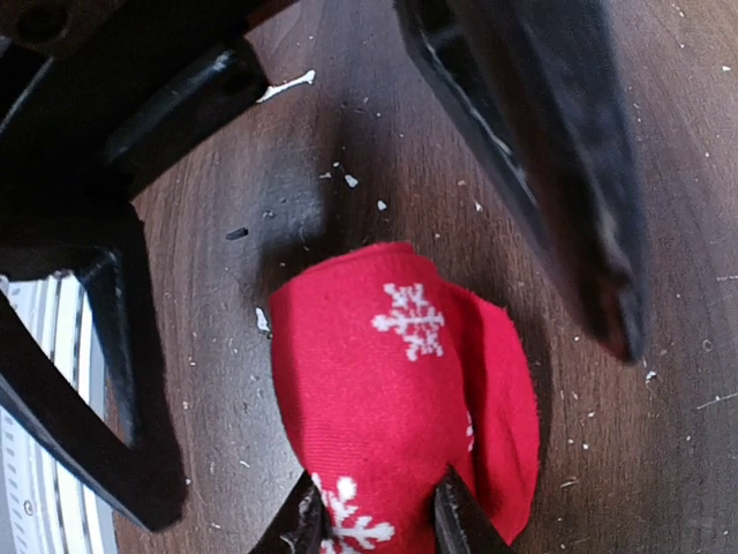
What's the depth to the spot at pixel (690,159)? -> about 4 inches
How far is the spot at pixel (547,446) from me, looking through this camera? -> about 4 inches
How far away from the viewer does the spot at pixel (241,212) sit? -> about 5 inches
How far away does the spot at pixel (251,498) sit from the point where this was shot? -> about 4 inches
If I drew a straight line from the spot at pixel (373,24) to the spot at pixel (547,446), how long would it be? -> about 6 inches
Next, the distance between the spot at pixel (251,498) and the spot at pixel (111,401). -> about 3 inches
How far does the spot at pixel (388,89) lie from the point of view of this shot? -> about 5 inches
